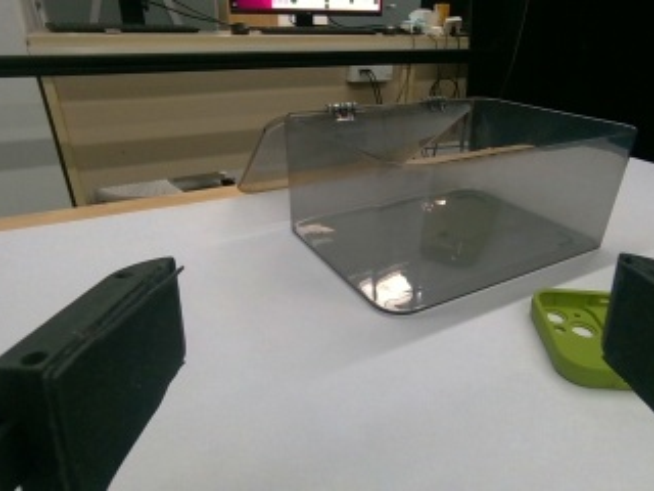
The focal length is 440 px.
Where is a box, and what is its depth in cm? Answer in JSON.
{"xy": [452, 193], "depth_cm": 25.1}
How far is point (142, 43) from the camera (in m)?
1.228
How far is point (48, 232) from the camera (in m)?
0.376
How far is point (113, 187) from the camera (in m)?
1.377
